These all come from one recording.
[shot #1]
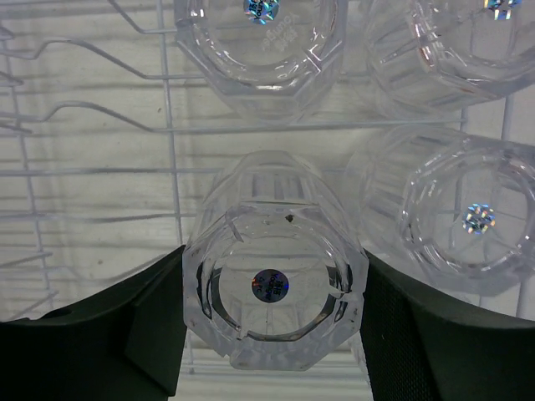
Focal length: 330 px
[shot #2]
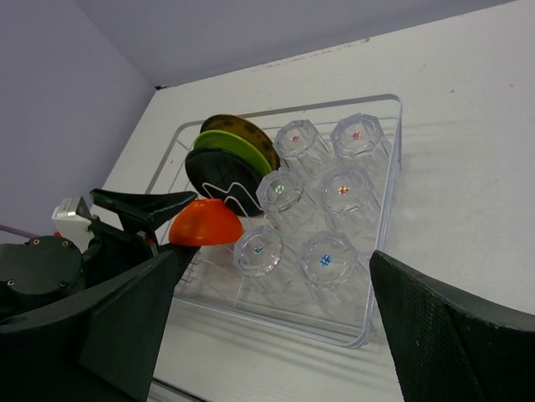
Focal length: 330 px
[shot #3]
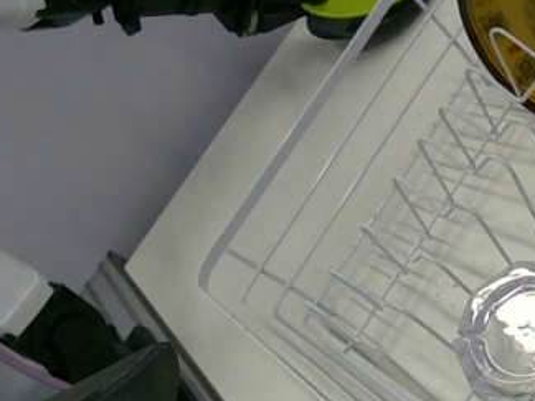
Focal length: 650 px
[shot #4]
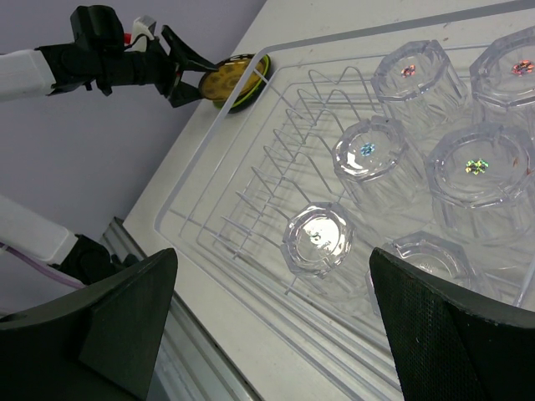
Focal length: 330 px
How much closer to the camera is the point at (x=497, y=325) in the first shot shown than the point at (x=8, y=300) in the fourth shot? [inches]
26.3
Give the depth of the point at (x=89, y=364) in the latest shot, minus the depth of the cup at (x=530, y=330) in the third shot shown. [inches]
-6.8
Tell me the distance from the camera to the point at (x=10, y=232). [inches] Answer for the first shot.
10.4
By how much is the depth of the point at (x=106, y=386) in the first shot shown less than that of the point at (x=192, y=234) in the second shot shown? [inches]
14.7
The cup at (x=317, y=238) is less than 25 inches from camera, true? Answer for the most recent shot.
yes
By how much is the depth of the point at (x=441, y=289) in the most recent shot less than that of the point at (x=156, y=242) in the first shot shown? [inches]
6.4
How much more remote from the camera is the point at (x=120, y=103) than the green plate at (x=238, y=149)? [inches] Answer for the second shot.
18.8
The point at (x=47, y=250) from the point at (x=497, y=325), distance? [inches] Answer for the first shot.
12.1
